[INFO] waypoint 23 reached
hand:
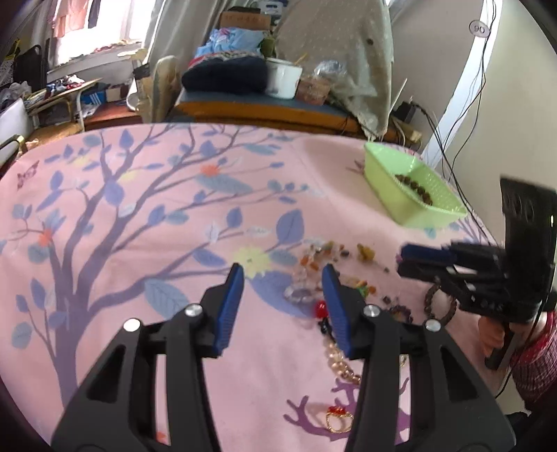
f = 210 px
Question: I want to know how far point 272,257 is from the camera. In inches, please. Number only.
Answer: 7.3

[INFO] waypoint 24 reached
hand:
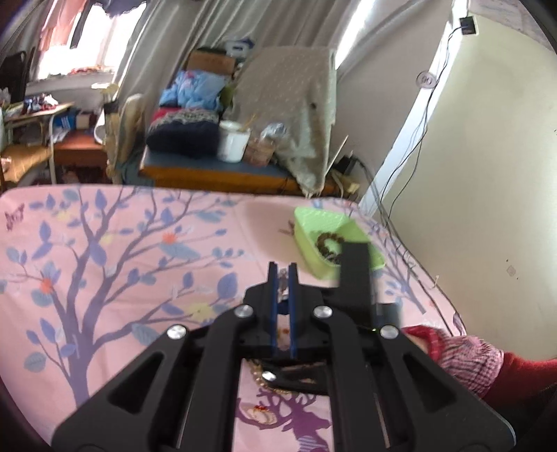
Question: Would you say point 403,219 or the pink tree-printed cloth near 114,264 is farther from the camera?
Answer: point 403,219

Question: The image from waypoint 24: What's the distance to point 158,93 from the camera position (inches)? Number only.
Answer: 42.2

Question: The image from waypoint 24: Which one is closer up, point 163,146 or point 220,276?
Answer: point 220,276

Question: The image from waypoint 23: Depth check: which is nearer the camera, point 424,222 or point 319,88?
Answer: point 424,222

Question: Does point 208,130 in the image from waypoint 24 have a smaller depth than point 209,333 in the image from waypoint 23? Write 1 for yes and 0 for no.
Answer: 0

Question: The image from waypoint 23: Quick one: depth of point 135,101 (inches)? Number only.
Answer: 38.3

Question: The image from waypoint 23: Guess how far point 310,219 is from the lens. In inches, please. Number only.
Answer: 9.1

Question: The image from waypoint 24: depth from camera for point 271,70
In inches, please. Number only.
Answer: 25.2

